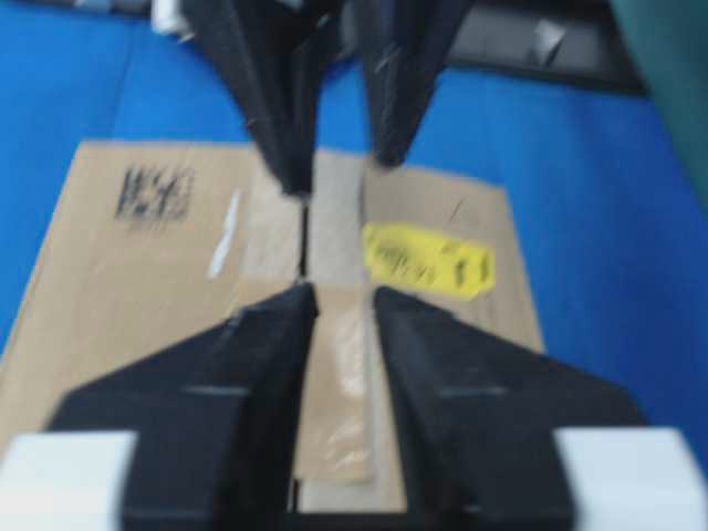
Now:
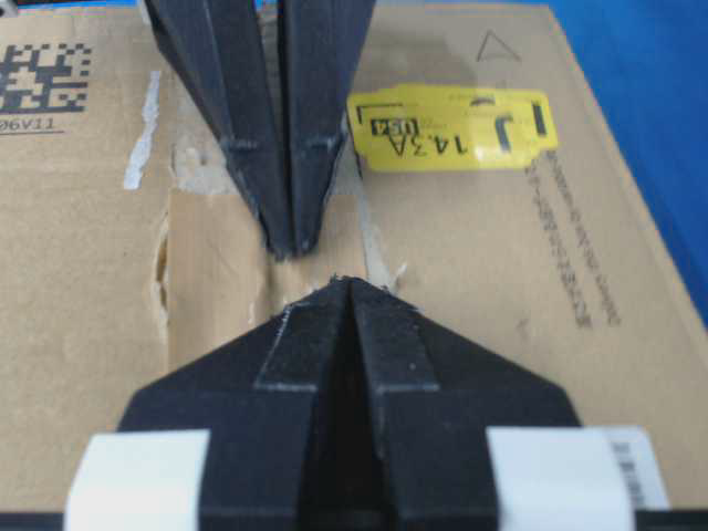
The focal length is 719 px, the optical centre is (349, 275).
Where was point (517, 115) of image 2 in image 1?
[470, 263]
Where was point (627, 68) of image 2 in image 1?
[568, 235]
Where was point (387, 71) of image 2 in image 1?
[389, 220]
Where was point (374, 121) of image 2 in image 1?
[379, 247]
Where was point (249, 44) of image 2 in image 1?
moved
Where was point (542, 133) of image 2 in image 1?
[485, 279]
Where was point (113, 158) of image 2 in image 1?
[203, 252]
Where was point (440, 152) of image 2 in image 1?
[417, 279]
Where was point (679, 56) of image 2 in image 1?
[609, 232]
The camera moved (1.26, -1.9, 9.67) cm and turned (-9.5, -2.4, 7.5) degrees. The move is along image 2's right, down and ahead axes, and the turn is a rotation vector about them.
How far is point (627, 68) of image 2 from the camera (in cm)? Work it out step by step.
In image 1: (568, 235)
Lens distortion: small
Without the rotation = (568, 235) rotated by (9.5, 2.4, -7.5) degrees = (592, 80)
Shift in x = 592 - 627 = -35 px
Pixels from centre = 592 - 349 = 243 px
Depth = (focal length * move right - pixels from centre * move ahead) / shift = (719 * 1.26 - 243 * 9.67) / (-35) = (905.94 - 2349.81) / (-35) = -1443.87 / (-35) = 41.3 cm
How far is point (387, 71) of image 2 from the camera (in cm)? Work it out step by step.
In image 1: (389, 220)
Lens distortion: small
Without the rotation = (389, 220) rotated by (9.5, 2.4, -7.5) degrees = (405, 90)
Shift in y = 90 - 71 = 19 px
Pixels from centre = 90 - 275 = -185 px
Depth = (focal length * move down - pixels from centre * move ahead) / shift = (719 * (-1.9) - (-185) * 9.67) / 19 = (-1366.1 - (-1788.95)) / 19 = 422.85 / 19 = 22.3 cm
